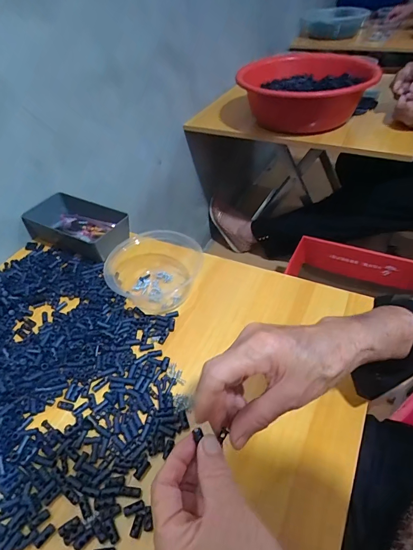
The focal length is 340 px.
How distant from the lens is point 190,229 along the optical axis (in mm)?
1256

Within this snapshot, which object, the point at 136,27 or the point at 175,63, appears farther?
the point at 175,63

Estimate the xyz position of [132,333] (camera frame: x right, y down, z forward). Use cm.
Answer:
(-9.9, 7.8, 45.4)

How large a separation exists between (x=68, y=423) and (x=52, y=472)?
48mm

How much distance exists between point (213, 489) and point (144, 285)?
1.076 feet

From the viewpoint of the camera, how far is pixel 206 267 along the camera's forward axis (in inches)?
20.81

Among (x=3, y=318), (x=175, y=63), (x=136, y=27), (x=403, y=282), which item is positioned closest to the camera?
(x=3, y=318)

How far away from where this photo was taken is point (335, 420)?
0.36 metres

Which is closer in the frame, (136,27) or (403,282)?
(136,27)

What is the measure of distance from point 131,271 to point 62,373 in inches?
7.28

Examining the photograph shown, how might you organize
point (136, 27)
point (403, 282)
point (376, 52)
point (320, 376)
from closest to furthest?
1. point (320, 376)
2. point (136, 27)
3. point (403, 282)
4. point (376, 52)

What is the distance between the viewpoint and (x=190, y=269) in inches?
21.20

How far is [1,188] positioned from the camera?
567mm

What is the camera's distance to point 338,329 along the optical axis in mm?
289

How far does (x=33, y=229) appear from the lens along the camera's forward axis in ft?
2.04

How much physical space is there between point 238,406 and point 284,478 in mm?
96

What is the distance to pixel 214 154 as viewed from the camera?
149.9 centimetres

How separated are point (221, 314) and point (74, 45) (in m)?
0.61

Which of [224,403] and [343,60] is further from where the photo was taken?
[343,60]

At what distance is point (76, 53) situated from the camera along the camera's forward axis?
693 mm

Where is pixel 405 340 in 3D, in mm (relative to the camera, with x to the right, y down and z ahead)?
(174, 57, 298)

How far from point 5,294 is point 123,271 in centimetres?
17.5

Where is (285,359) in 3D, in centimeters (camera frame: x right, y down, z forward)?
(5.9, 6.3, 25.4)
